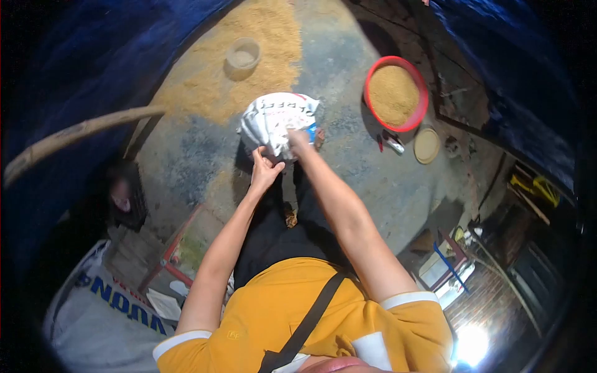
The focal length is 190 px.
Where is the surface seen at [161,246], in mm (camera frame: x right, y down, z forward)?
(-1164, 524, 1284)

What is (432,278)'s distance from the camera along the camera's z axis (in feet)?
5.313

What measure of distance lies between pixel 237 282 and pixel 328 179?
0.320 meters

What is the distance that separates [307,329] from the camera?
7.35 inches

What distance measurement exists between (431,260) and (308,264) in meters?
2.244

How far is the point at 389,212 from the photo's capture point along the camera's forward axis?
1.395 m

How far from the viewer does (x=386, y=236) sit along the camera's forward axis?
1.450m

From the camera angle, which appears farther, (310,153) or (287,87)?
(287,87)

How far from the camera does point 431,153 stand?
1207 mm

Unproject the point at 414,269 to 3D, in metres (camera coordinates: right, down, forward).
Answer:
(1.395, 0.998, 1.799)

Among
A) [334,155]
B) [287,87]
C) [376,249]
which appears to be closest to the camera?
[376,249]

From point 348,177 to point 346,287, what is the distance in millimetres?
1028

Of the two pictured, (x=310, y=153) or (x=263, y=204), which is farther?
(x=263, y=204)

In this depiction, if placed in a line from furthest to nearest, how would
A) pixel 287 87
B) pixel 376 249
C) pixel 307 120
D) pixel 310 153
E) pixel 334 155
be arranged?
1. pixel 334 155
2. pixel 287 87
3. pixel 307 120
4. pixel 310 153
5. pixel 376 249

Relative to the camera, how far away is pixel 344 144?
1.136 metres

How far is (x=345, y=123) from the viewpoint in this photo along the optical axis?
3.603 ft

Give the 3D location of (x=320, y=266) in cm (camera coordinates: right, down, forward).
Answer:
(4.6, 15.4, 34.0)

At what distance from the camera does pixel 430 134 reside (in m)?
1.158

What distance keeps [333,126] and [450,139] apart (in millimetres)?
1091

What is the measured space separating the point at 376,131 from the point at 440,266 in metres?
1.791

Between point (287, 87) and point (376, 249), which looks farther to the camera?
point (287, 87)

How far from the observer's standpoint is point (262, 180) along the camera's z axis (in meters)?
0.444

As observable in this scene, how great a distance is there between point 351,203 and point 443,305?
2783mm
